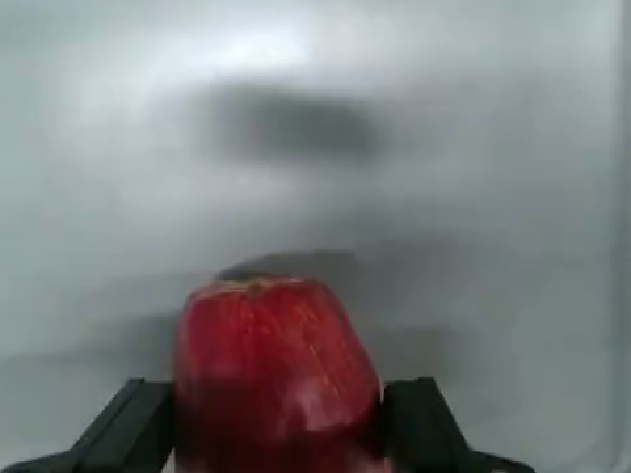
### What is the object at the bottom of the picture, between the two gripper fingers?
A red apple

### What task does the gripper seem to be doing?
It seems to be grasping a piece of red fruit to pick it up or put it down.

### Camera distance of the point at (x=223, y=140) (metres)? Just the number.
0.180

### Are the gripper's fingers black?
Yes, the gripper's fingers are black.

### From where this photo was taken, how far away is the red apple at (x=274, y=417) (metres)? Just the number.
0.121

